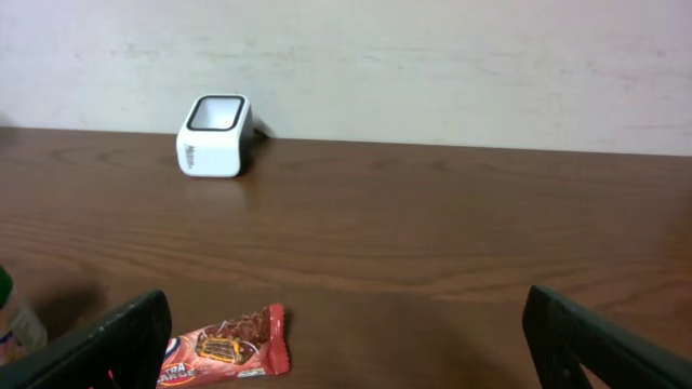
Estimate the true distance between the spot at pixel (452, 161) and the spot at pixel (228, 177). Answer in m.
Straight line: 0.334 metres.
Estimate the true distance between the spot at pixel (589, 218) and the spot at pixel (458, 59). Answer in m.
Straight line: 0.282 metres.
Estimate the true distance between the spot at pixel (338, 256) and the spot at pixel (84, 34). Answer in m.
Straight line: 0.577 metres.
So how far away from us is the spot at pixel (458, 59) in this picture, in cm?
About 52.4 centimetres from the camera.
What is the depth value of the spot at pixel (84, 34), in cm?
The depth is 57.4 centimetres.
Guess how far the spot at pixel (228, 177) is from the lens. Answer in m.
I'd say 0.496 metres.
